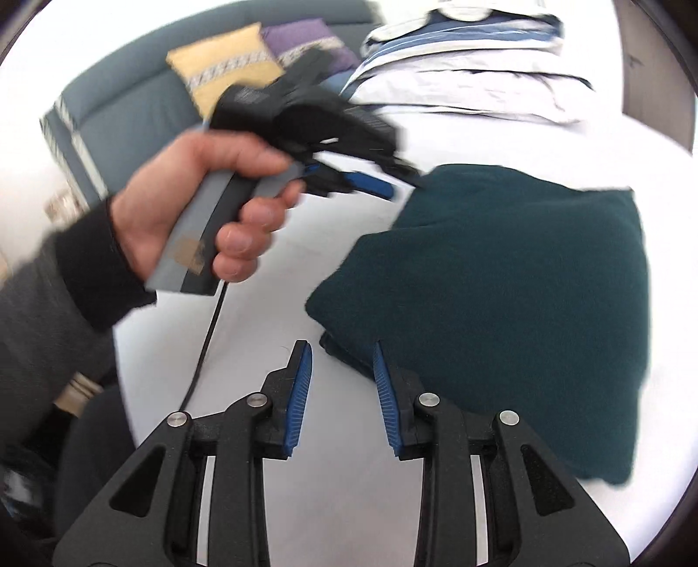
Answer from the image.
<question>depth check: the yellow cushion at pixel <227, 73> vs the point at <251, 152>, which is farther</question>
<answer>yellow cushion at pixel <227, 73></answer>
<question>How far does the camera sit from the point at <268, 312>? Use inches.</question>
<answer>9.2</answer>
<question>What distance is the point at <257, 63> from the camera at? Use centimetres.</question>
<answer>87.5</answer>
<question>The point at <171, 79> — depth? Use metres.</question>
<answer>0.780</answer>
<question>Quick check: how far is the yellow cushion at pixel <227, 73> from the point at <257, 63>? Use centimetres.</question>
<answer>15.0</answer>
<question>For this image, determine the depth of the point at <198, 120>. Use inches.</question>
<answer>36.4</answer>
